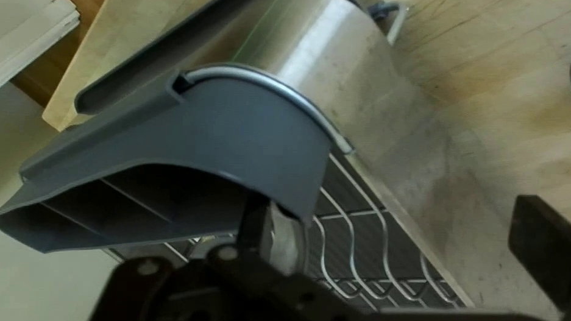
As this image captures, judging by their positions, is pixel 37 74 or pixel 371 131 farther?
pixel 37 74

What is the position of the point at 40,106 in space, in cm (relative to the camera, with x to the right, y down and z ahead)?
(-143.2, -31.5, 269.3)

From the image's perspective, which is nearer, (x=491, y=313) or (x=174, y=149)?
(x=491, y=313)

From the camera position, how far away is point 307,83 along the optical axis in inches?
6.64

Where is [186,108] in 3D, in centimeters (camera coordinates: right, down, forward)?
(-3.8, -2.0, 17.4)

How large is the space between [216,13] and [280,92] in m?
0.107

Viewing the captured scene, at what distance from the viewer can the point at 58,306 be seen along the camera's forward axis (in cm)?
245.3

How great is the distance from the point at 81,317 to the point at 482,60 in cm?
272.4

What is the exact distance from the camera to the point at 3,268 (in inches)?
92.70

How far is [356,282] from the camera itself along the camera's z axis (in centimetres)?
40.8

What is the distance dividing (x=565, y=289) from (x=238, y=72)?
0.418ft

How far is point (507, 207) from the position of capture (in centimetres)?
33.4

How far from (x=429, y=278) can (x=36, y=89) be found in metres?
2.709

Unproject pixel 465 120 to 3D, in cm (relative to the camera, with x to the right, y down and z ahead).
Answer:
(11.9, -2.7, 29.0)

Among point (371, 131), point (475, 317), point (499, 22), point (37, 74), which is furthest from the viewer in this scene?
point (37, 74)

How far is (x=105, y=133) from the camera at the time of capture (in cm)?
22.0

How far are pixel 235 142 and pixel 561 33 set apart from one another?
184 millimetres

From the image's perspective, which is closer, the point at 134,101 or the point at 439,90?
the point at 134,101

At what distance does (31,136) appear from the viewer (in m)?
2.623

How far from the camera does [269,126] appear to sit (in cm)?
15.9

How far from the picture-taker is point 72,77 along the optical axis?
45.5 centimetres

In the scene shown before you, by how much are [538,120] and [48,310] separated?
2.695 metres

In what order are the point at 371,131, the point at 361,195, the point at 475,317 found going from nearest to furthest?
the point at 475,317
the point at 371,131
the point at 361,195
